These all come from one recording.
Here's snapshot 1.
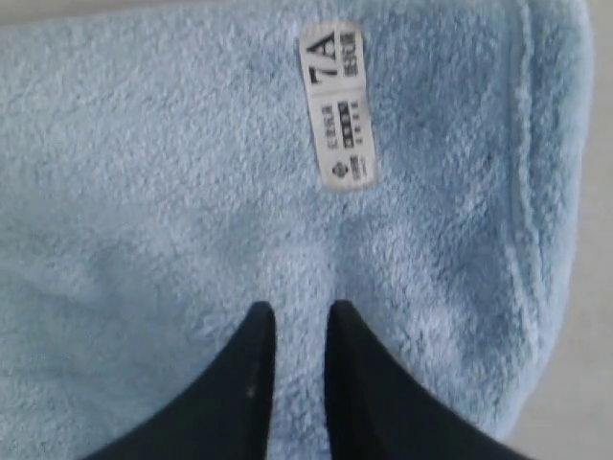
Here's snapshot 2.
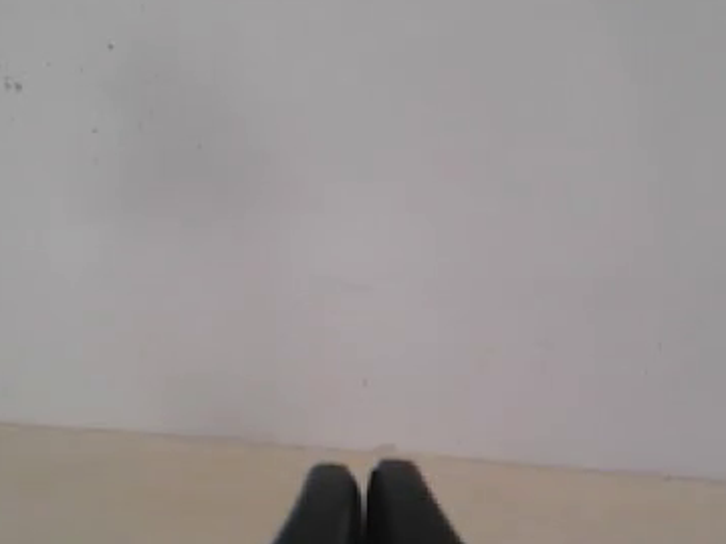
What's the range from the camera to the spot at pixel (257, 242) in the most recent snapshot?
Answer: 726 mm
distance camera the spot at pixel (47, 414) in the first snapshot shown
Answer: 186 mm
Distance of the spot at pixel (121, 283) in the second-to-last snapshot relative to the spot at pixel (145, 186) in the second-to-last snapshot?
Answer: 37 mm
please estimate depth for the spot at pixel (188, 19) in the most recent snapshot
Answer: 667 mm
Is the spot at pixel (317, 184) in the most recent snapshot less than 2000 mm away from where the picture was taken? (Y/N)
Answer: Y
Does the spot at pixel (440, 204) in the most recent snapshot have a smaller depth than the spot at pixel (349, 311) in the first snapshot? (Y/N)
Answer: N
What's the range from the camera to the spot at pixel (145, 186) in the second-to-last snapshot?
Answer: 173 mm
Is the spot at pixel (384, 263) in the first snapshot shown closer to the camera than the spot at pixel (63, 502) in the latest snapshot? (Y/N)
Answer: Y
